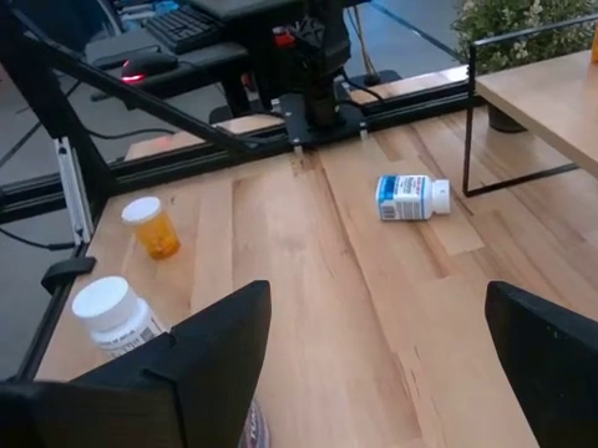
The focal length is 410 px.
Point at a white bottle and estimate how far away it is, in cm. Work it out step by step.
Pixel: (412, 197)
Endpoints: (376, 197), (449, 197)
Size in the image = 449 - 376 = 73 px
Physical size: about 8.2 cm
Depth = focal length * physical size / size in the image = 410 * 8.2 / 73 = 46.1 cm
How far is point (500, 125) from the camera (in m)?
0.602
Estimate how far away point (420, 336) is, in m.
0.359
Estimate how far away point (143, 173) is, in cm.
63.3
